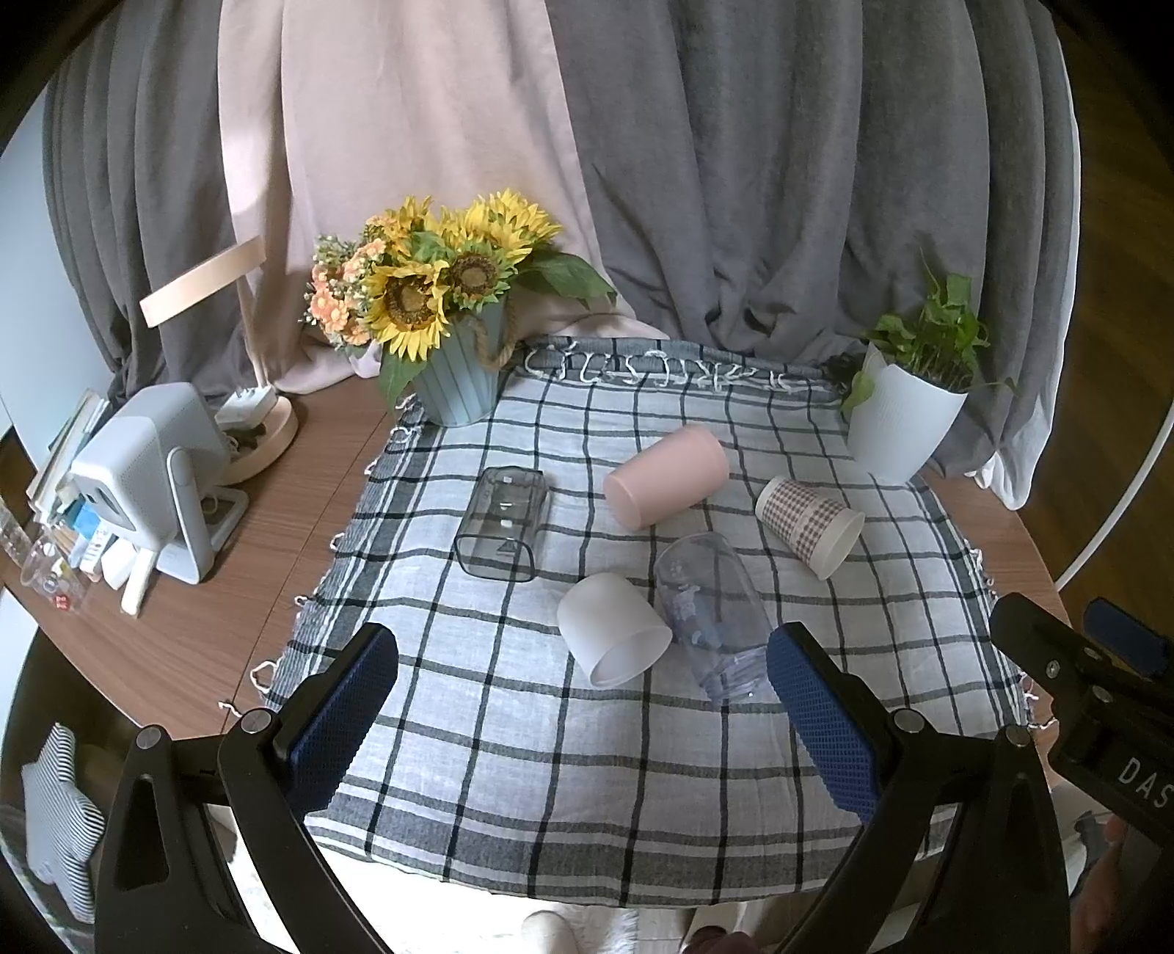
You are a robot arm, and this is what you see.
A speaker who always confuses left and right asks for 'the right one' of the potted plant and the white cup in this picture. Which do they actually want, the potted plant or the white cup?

the white cup

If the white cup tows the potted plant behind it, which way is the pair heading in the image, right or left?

left

